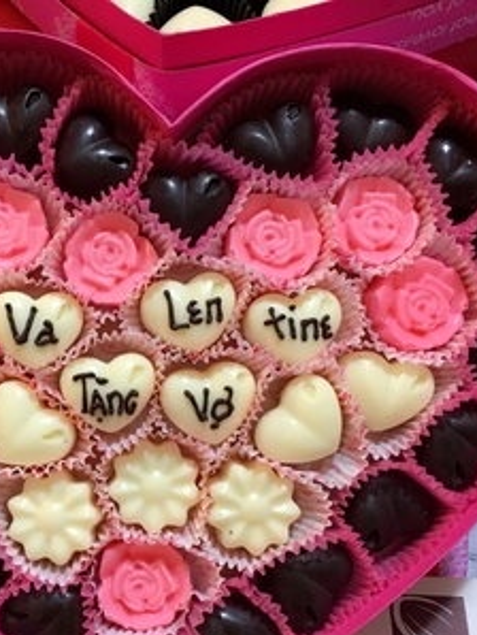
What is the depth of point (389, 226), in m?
0.245
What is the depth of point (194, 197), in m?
0.248
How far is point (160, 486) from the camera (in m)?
0.223
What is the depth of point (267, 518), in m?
0.235
